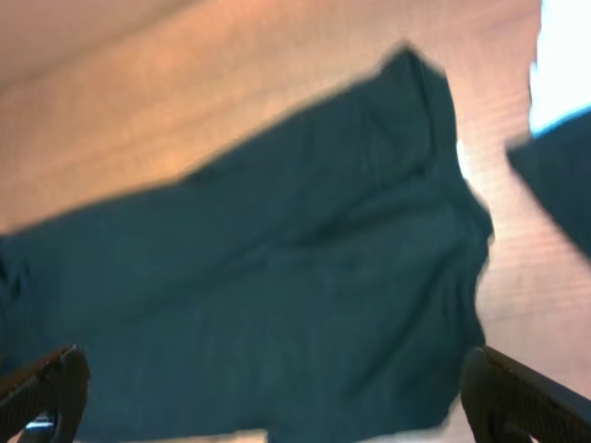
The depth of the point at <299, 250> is 0.428 metres.
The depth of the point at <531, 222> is 0.370 metres.
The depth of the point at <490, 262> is 0.375 metres.
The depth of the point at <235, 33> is 0.488 metres.
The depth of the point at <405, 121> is 0.413 metres.
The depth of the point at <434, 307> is 0.383 metres.
